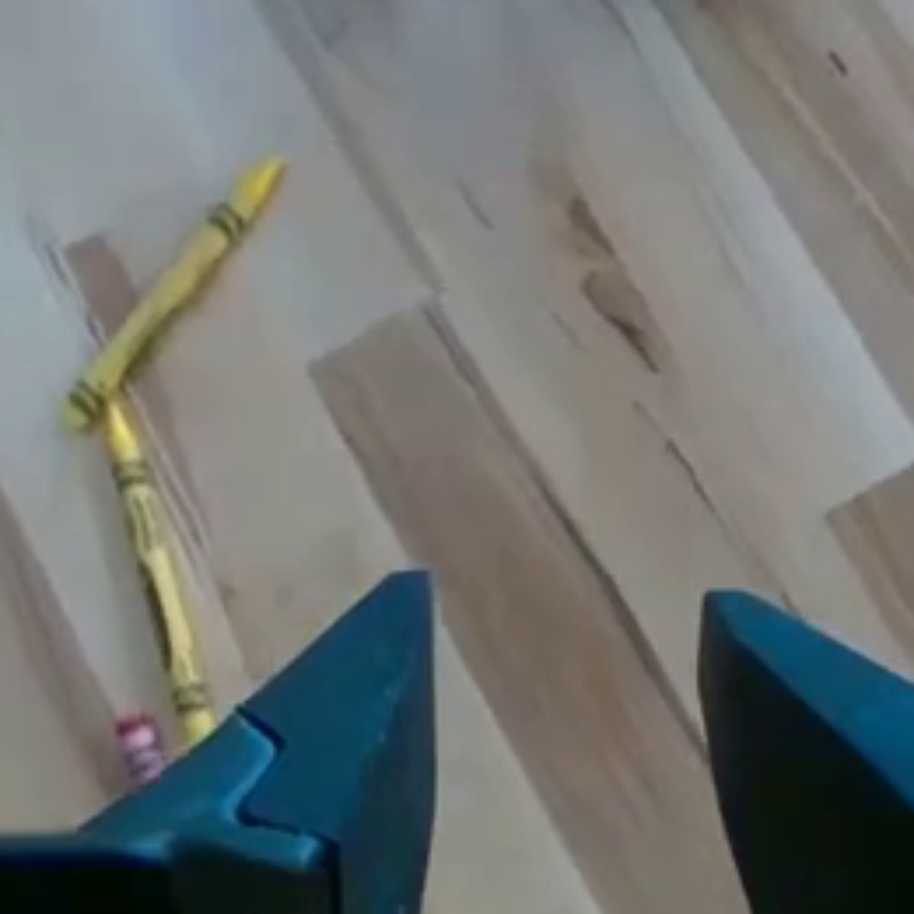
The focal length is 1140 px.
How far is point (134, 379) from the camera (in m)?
0.312
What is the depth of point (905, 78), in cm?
30.9
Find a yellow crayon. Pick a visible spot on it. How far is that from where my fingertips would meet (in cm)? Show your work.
Where the fingertips would meet: at (597, 627), depth ≈ 10.9 cm
Yellow crayon: at (232, 218), depth ≈ 31.0 cm
Ahead = object depth - fingertip depth = 31.0 - 10.9 = 20.1 cm
Right of the fingertips ≈ -8.0 cm
Down from the fingertips ≈ -7.7 cm
Distance = √(ahead² + right² + down²) = √(20.1² + (-8.0)² + (-7.7)²) = 23.0 cm
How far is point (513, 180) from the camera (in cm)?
31.2
